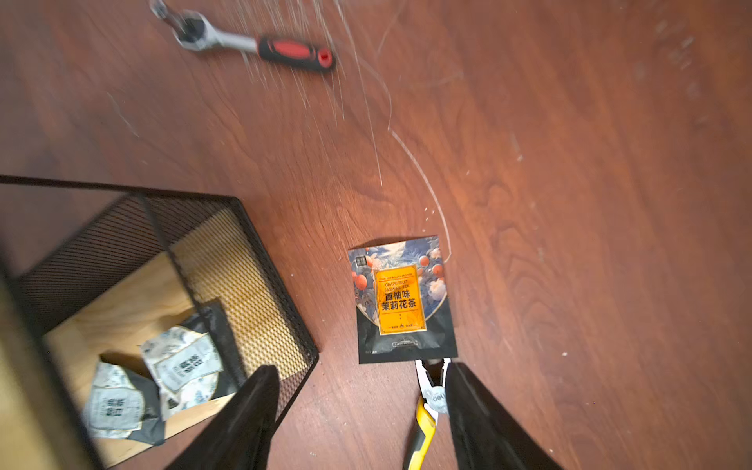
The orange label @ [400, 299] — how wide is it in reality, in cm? 3.6 cm
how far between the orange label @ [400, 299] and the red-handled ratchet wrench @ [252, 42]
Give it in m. 0.236 m
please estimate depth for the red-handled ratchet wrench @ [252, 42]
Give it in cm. 22.3 cm
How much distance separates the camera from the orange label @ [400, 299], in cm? 21.2 cm
